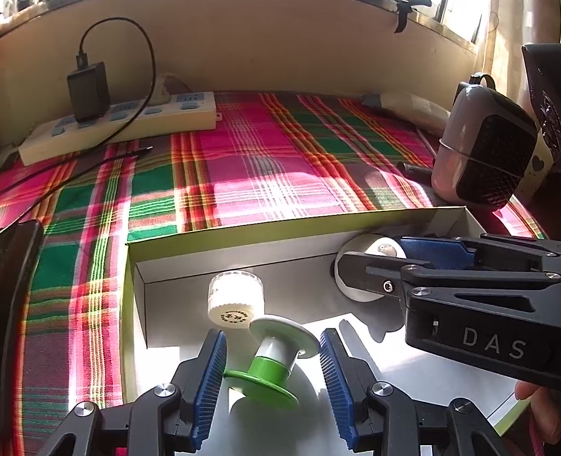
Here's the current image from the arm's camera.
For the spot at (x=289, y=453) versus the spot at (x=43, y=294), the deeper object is the spot at (x=43, y=294).
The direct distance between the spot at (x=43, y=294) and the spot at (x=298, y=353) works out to 163 millimeters.
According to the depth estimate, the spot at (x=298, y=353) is 107 millimeters from the camera.
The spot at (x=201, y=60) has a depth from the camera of 358 millimeters.
